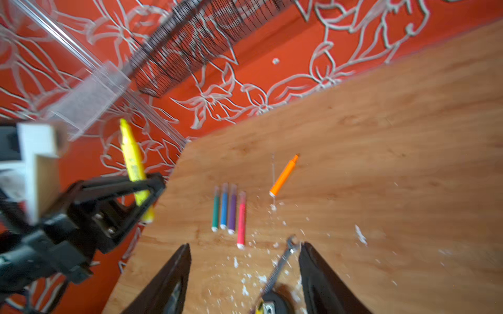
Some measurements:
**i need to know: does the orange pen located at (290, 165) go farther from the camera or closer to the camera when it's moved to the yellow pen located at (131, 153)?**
closer

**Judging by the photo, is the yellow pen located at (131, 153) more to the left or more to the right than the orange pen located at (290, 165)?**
left

